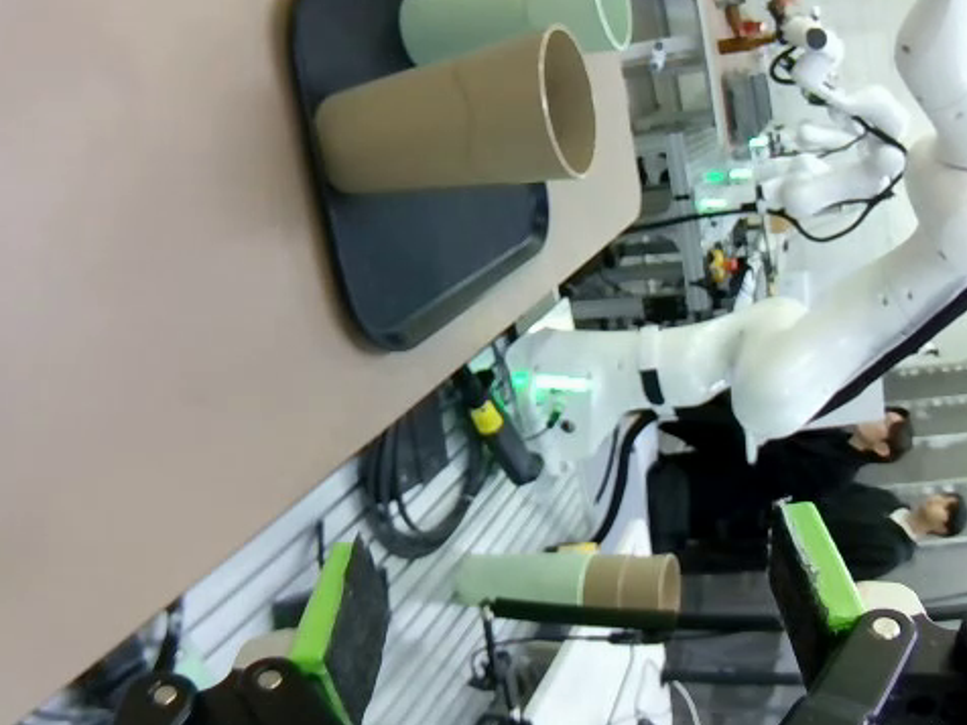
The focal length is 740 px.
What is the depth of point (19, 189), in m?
0.254
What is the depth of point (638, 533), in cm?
125.0
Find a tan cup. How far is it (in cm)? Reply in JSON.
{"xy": [498, 116], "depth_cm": 37.5}
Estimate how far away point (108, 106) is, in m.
0.299
